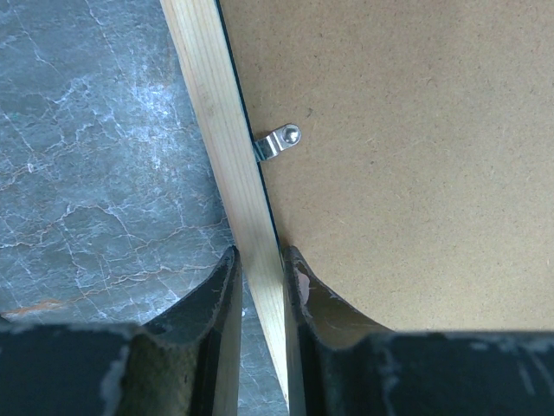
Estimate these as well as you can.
Give me the depth of the surface at 205,106. Roughly is fine. 0.12 m.
Tell me the distance between the surface at 340,80 and the surface at 205,106. Roughly is fine. 0.05 m.
What depth does the camera see the surface at 499,162 at? Roughly is fine. 0.15 m.
